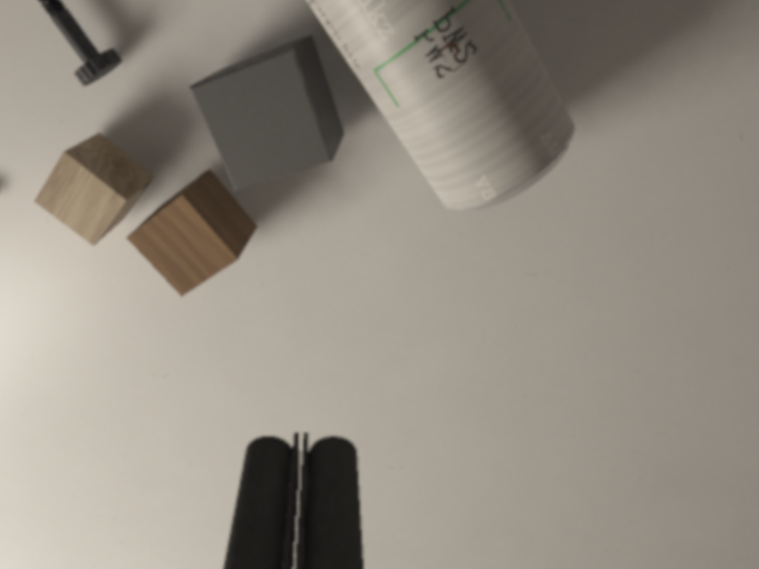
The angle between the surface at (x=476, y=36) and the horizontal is 28°.
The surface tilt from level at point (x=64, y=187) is 0°.
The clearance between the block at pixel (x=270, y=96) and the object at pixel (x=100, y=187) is 51 mm.
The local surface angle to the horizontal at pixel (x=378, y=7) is 14°.
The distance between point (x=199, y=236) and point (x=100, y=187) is 46 mm.
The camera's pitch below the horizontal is 60°.
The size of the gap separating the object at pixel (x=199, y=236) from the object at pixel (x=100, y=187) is 9 mm.
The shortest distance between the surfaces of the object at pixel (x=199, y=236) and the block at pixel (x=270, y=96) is 22 mm.
